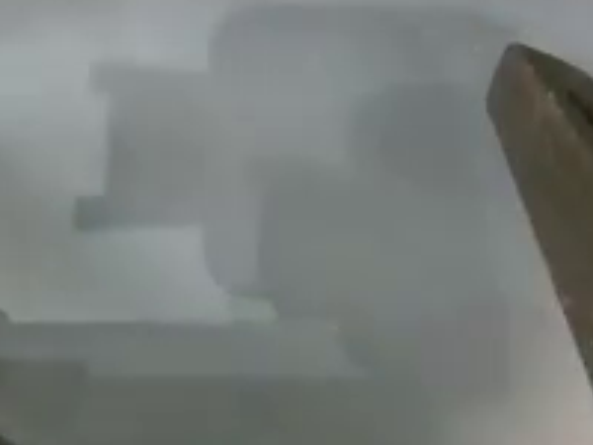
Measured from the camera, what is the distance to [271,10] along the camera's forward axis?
0.160m

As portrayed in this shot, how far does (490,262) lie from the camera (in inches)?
6.46

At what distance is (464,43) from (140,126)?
56 millimetres

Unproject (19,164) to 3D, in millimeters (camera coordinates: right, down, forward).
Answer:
(-40, -8, 141)

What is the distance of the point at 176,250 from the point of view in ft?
0.481

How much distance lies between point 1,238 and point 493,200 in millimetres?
77

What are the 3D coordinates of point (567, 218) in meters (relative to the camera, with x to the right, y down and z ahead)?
(0.028, -0.001, 0.118)

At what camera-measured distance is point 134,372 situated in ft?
0.463

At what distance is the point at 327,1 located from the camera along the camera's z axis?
0.163 m

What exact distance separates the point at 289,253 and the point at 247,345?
15mm

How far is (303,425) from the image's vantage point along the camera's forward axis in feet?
0.487

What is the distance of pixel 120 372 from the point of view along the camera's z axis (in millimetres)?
140

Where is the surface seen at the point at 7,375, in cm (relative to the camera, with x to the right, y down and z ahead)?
(-4.0, 2.2, 13.4)

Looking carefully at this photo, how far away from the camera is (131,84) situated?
149 millimetres

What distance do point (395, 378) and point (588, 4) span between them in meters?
0.073

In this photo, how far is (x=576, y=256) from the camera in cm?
11.7
